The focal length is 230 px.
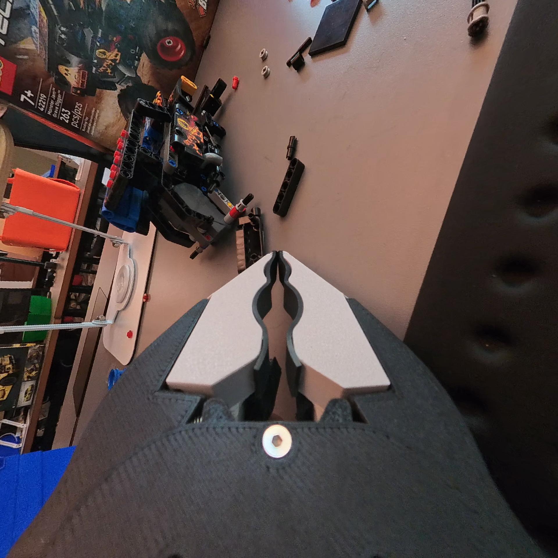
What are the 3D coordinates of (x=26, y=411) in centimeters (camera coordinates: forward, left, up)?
(153.3, 165.3, -87.1)

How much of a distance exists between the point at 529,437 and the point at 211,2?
0.501 metres

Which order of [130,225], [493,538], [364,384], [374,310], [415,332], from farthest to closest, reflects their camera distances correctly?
[130,225]
[374,310]
[415,332]
[364,384]
[493,538]

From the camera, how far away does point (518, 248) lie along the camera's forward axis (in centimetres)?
7.1

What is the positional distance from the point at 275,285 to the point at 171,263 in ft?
0.594

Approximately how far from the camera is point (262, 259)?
0.122 m

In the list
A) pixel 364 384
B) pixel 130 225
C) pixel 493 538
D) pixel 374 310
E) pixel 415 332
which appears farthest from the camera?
pixel 130 225

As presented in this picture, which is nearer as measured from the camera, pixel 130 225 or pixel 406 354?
pixel 406 354

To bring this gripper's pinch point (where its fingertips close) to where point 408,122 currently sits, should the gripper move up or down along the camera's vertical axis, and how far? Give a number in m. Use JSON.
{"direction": "up", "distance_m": 0.064}

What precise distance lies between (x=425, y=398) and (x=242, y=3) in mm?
410

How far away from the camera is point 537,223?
2.70 inches

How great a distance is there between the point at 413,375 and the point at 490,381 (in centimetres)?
2.6

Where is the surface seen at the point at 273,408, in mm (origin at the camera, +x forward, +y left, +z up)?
(148, 4, -82)

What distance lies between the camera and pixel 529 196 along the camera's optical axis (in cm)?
7.1

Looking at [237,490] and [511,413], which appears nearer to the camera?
[237,490]

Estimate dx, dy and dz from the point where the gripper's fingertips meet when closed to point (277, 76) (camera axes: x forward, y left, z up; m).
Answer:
(0.049, 0.001, 0.158)

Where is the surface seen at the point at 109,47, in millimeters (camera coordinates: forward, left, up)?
(267, 193, 264)

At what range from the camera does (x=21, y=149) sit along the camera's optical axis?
317.2 centimetres

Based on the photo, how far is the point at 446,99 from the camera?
109 millimetres

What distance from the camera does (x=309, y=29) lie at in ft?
0.598

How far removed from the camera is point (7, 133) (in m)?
0.253

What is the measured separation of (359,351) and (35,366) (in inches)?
84.76

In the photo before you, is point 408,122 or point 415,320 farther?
point 408,122

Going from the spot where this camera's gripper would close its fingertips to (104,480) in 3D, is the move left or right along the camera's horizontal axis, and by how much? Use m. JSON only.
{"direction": "left", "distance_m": 0.033}

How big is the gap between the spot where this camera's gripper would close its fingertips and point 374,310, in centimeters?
6.7

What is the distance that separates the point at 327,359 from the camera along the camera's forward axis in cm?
7.1

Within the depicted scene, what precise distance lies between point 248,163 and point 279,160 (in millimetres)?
41
